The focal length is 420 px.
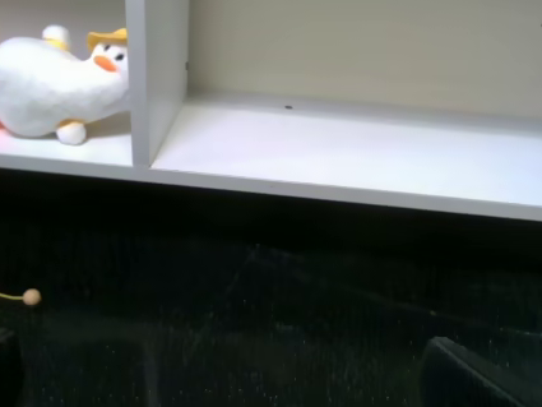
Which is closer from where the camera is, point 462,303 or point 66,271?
point 66,271

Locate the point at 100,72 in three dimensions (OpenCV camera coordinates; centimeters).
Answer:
(-13.3, -10.3, 31.4)

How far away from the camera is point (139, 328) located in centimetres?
28.8

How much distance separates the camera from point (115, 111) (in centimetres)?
33.3

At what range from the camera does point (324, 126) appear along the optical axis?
0.413 metres

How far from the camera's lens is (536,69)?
0.465 metres

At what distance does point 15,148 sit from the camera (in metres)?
0.307

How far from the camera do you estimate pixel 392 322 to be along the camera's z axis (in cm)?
32.9

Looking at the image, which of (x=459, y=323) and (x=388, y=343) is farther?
(x=459, y=323)

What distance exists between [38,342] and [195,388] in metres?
0.112

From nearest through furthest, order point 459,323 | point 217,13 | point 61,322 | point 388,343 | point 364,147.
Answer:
point 61,322, point 388,343, point 459,323, point 364,147, point 217,13

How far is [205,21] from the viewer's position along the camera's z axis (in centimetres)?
43.0

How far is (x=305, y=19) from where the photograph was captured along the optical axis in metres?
0.433

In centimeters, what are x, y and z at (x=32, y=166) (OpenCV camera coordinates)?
(-18.3, -2.9, 30.2)

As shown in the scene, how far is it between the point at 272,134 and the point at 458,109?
23.0 cm

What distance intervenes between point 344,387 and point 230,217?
20.3cm

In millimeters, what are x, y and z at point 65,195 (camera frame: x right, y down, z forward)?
(-216, -8, 419)

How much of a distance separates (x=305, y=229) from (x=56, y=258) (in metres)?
0.233

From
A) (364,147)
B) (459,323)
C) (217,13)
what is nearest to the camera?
(459,323)

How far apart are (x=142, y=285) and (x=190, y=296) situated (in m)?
0.041

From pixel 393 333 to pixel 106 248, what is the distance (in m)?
0.246

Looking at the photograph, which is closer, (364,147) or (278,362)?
(278,362)

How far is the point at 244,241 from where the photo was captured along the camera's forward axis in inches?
15.38
